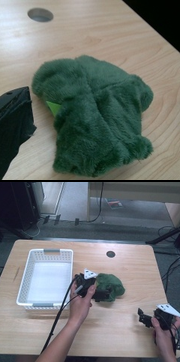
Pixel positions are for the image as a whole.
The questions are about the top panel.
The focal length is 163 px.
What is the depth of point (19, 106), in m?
0.073
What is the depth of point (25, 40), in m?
0.274
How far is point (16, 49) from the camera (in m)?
0.257
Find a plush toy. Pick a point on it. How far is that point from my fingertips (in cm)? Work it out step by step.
Where the fingertips would meet: pixel (109, 100), depth ≈ 11.4 cm
Plush toy: pixel (98, 112), depth ≈ 16.4 cm
Ahead = object depth − fingertip depth = 16.4 − 11.4 = 5.0 cm
Right of the fingertips ≈ -0.7 cm
Down from the fingertips ≈ 1.5 cm
Straight-line distance = √(ahead² + right² + down²) = √(5.0² + (-0.7)² + 1.5²) = 5.3 cm
